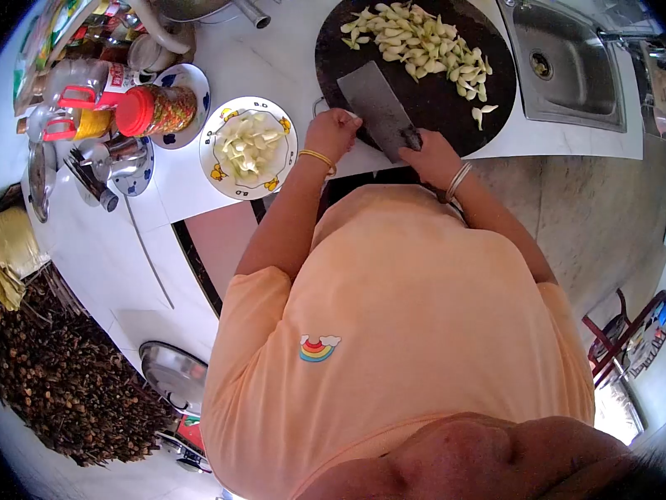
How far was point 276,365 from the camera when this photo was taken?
18.6 cm

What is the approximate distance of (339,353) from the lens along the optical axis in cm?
18.2

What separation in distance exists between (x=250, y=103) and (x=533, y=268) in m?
0.552

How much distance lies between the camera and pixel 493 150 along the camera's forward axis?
15.54 inches

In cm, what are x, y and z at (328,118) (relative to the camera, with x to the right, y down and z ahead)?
(-0.7, -20.2, 35.8)

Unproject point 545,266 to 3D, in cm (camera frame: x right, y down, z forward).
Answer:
(32.6, 2.5, 29.0)

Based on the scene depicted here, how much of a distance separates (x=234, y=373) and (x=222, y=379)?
0.050ft

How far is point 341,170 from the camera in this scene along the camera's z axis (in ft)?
1.473

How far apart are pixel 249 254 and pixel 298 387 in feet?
0.754

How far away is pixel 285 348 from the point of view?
0.197 meters

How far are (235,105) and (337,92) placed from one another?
194 millimetres

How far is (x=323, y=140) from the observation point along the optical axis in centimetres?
35.7

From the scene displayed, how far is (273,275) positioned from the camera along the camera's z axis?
0.322m

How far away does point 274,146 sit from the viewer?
1.473 ft

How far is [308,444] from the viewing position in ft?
0.462

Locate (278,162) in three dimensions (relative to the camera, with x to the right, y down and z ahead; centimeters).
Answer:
(-10.6, -16.8, 46.8)
